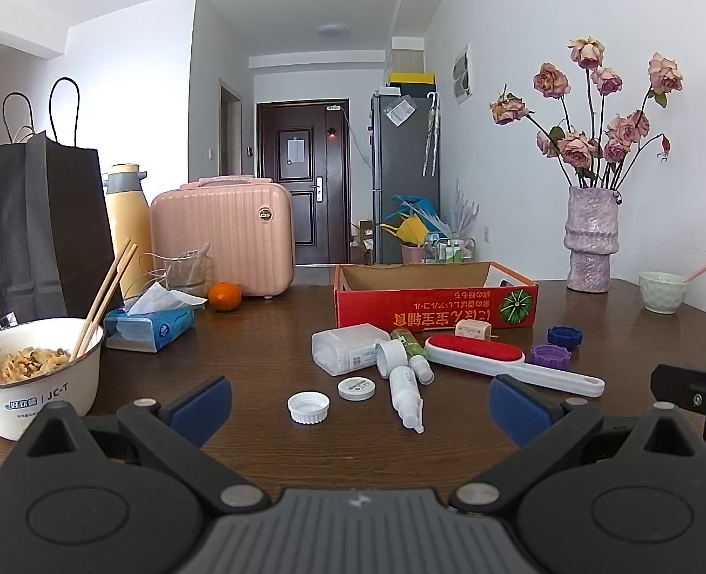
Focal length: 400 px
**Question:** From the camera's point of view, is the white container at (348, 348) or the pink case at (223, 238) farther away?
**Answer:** pink case

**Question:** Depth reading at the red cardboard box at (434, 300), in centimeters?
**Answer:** 61

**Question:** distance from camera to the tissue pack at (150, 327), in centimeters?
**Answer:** 54

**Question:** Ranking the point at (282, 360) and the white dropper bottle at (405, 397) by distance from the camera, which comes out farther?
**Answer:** point at (282, 360)

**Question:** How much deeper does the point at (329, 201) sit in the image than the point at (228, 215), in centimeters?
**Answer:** 432

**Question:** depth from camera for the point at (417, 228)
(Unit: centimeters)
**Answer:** 295

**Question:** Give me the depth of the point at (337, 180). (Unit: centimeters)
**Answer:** 504

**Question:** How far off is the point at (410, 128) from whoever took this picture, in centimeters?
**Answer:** 323

